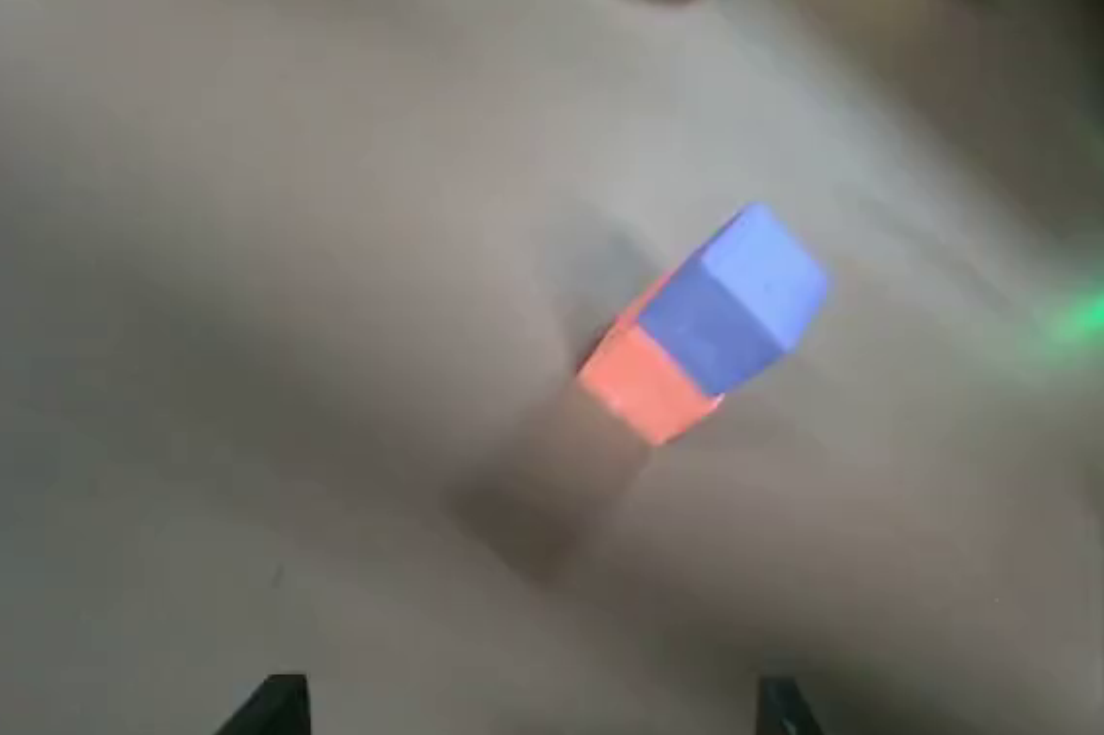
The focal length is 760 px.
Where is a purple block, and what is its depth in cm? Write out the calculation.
Pixel: (739, 303)
Edge pixels: (676, 361), (801, 249)
Span in pixels = √((801 − 676)² + (361 − 249)²) = 168 px
Real span ≈ 8.0 cm
Distance = focal length × real span / span in pixels = 760 × 8.0 / 168 = 36.2 cm
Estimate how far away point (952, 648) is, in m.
0.509
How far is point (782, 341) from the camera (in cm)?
34.0
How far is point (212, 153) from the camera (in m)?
0.382
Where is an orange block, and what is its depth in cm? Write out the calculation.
Pixel: (630, 372)
Edge pixels: (615, 323), (701, 417)
Span in pixels = √((701 − 615)² + (417 − 323)²) = 127 px
Real span ≈ 6.8 cm
Distance = focal length × real span / span in pixels = 760 × 6.8 / 127 = 40.7 cm
